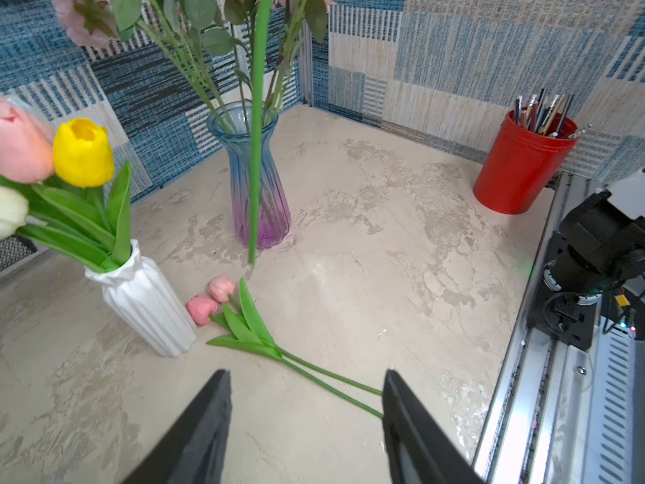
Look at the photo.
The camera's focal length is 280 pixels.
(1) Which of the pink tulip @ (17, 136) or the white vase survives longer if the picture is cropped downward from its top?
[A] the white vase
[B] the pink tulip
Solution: A
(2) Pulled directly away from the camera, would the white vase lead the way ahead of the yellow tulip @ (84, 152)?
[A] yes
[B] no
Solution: A
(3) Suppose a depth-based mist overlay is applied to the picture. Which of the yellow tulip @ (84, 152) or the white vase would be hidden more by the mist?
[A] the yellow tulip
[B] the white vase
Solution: B
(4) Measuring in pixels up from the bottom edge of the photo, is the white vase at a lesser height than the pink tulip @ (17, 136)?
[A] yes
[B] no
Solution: A
